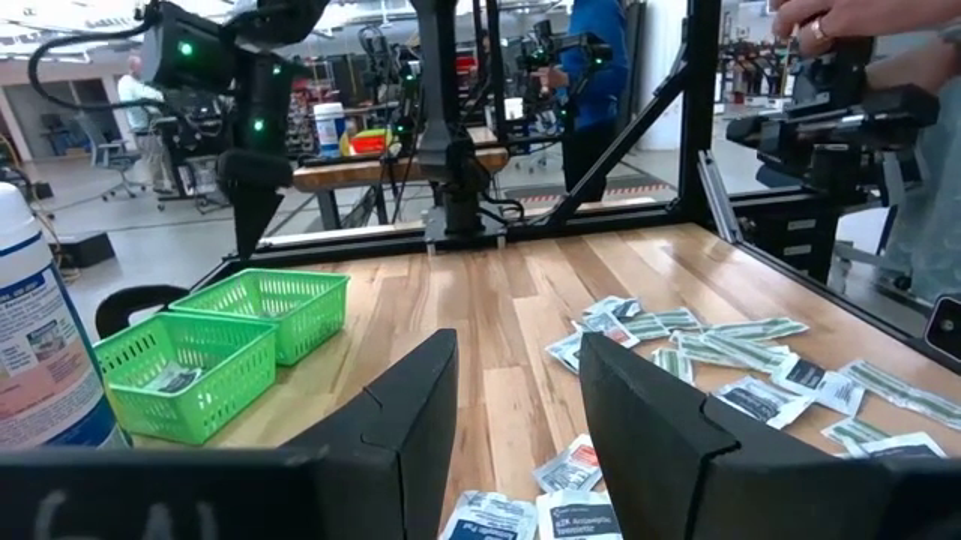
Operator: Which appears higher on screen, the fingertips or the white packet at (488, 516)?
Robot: the fingertips
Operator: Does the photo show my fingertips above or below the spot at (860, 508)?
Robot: above
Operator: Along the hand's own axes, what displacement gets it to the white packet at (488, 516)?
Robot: 0.7 centimetres to the left, then 18.1 centimetres down, then 12.8 centimetres forward
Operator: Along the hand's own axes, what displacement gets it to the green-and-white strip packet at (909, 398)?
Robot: 29.9 centimetres to the right, then 14.8 centimetres down, then 20.3 centimetres forward
